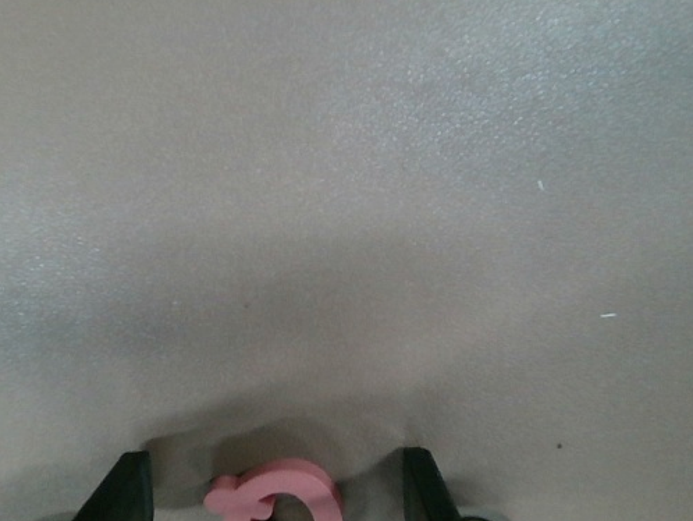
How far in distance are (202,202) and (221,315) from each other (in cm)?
3.1

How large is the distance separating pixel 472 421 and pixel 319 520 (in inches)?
1.98

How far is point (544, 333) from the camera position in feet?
0.48

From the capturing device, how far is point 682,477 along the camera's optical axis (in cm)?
15.3

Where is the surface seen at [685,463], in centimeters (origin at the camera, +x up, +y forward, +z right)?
(-5.6, 15.3, 9.3)

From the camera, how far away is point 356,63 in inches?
5.50

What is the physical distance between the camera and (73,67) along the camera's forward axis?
0.14 metres

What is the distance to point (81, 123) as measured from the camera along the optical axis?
14.0 centimetres

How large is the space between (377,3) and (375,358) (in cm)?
9.3

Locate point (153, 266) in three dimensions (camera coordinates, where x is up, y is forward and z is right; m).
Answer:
(-0.002, 0.144, -0.053)

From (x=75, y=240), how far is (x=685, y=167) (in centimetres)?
16.2

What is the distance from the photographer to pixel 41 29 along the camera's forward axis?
0.449 ft

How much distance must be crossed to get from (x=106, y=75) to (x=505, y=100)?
4.10 inches

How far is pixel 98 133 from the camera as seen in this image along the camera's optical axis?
140 mm

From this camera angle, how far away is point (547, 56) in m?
0.14

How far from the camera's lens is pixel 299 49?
139 millimetres

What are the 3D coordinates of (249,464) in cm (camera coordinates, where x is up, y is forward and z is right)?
(-5.8, 15.0, -2.8)

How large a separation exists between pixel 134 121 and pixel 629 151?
129mm
